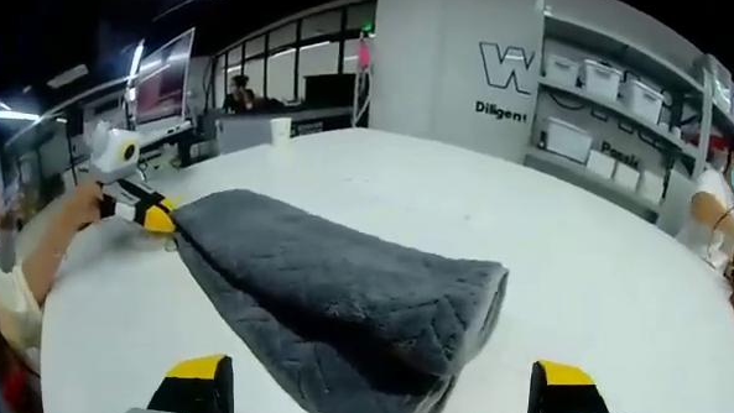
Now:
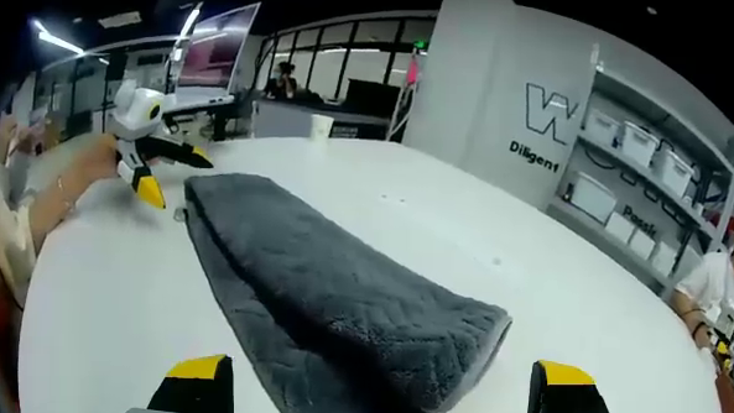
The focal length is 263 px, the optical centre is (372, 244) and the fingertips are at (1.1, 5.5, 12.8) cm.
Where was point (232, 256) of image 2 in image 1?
[226, 271]
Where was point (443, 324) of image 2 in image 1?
[439, 288]
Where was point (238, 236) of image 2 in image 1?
[228, 251]
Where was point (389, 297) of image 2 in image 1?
[382, 274]
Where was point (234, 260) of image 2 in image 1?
[229, 274]
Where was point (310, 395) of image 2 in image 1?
[325, 383]
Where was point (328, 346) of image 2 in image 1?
[330, 332]
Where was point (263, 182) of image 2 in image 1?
[241, 194]
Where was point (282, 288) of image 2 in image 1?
[279, 289]
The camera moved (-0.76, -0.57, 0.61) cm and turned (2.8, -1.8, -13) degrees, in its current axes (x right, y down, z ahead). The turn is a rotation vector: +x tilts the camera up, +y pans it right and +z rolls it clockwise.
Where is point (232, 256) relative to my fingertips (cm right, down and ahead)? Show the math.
In image 1: (226, 271)
Lens distortion: too large to triangulate
Estimated depth ≈ 20.3 cm
Right of the camera ≈ -12.1 cm
Down from the camera ≈ 1.0 cm
Offset = (right, down, depth) − fingertips = (-12.1, 1.0, 20.3) − (1.1, 5.5, 12.8) = (-13.2, -4.5, 7.5) cm
Would the fingertips close on that exact spot? no
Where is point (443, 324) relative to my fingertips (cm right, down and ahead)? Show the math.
In image 1: (439, 288)
Lens distortion: too large to triangulate
Estimated depth ≈ 15.8 cm
Right of the camera ≈ 4.5 cm
Down from the camera ≈ 5.1 cm
Offset = (right, down, depth) − fingertips = (4.5, 5.1, 15.8) − (1.1, 5.5, 12.8) = (3.4, -0.4, 3.0) cm
Would the fingertips close on that exact spot? no
